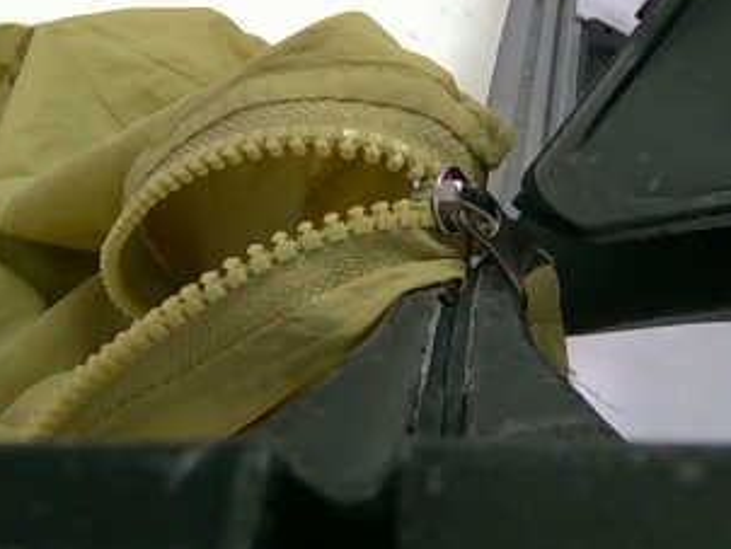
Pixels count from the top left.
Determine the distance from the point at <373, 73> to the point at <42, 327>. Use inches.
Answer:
Around 6.0 in.
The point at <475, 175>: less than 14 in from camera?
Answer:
Yes.
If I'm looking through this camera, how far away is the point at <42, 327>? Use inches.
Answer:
Around 10.5 in.
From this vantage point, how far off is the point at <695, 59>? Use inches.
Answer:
Around 5.4 in.
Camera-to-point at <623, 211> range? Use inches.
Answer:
Around 5.1 in.
